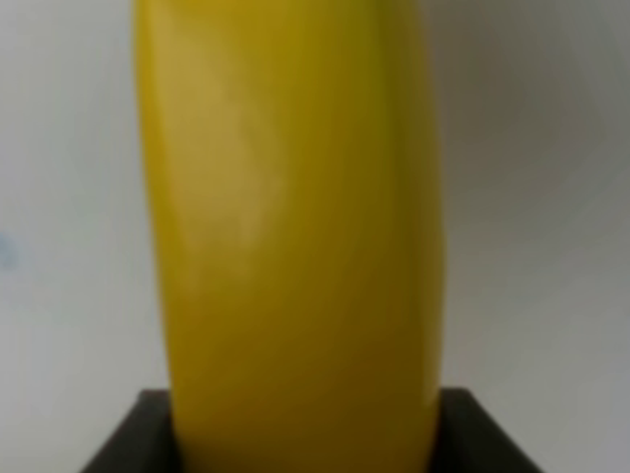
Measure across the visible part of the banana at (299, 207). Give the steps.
Actual span ≈ 3.1 cm
Endpoints: (152, 215), (438, 200)
Span in the image = √((438 − 152)² + (215 − 200)²) = 286 px
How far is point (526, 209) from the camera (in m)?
0.14
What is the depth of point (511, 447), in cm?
9.9
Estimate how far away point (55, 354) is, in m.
0.17
